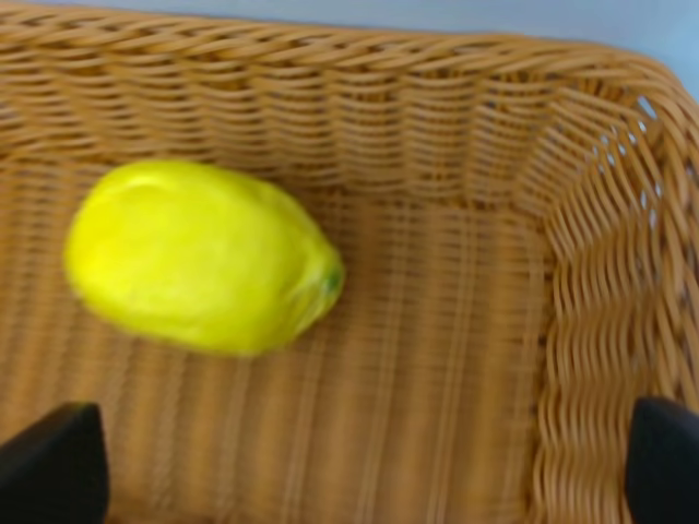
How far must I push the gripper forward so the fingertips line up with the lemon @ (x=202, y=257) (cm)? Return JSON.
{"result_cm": 8.0}
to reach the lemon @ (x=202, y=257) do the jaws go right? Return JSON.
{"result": false}
